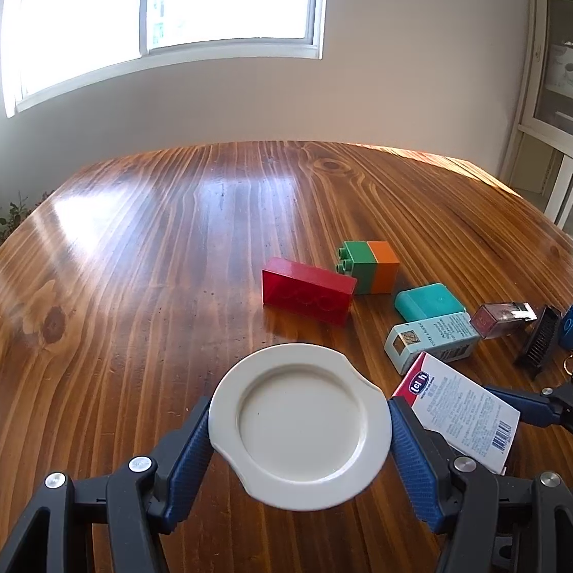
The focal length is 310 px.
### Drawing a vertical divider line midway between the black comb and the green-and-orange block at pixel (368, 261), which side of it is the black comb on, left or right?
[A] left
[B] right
B

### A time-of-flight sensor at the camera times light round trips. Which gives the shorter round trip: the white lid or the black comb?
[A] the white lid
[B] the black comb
A

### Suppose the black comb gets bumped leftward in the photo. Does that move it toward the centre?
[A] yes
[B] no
A

